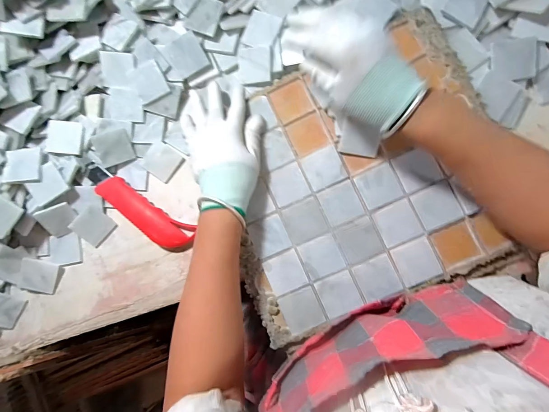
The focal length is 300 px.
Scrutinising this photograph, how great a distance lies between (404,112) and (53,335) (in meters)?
0.563

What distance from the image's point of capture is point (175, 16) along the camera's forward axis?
448 mm

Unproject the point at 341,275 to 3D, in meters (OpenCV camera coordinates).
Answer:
(0.085, 0.088, 0.380)

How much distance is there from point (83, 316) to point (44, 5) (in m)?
0.444

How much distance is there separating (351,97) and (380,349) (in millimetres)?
222

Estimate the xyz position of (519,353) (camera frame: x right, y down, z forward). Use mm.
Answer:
(156, 94, 192)

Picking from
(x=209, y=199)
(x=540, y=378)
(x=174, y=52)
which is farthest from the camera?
(x=174, y=52)

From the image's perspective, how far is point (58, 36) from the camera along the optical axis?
44.1 centimetres

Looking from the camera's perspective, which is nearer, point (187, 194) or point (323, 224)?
point (323, 224)

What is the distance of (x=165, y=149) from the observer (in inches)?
17.75

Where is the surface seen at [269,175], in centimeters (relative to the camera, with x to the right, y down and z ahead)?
(-0.7, -4.1, 40.2)

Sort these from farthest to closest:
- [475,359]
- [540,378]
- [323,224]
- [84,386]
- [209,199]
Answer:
[84,386] > [323,224] > [209,199] > [475,359] > [540,378]

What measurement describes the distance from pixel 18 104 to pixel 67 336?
13.80 inches

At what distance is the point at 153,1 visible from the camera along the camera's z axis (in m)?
0.425

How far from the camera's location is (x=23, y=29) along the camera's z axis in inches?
16.27

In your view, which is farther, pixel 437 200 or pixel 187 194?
pixel 187 194

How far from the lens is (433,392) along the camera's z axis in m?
0.204

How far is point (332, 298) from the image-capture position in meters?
0.378

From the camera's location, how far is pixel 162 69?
43.8cm

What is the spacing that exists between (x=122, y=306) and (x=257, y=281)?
8.42 inches

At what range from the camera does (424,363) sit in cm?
22.6

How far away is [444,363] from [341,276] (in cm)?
16.7

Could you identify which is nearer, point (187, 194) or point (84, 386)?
point (187, 194)
